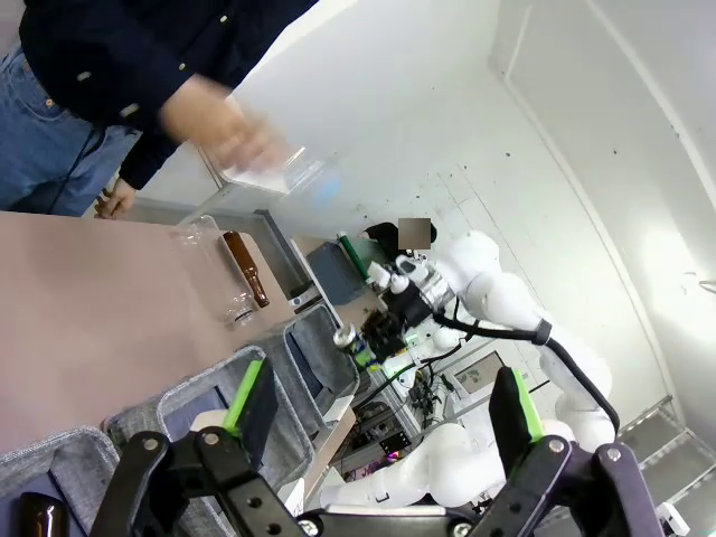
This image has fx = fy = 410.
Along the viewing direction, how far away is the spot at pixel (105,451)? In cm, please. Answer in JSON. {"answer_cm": 28.9}
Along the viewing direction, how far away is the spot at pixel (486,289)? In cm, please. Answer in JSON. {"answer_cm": 74.6}
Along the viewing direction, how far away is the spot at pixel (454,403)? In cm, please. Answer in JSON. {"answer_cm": 127.3}
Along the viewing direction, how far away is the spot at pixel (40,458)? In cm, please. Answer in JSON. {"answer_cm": 25.9}
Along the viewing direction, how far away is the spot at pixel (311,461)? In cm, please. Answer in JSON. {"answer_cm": 59.1}
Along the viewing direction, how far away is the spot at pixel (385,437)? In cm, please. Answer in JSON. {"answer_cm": 125.9}
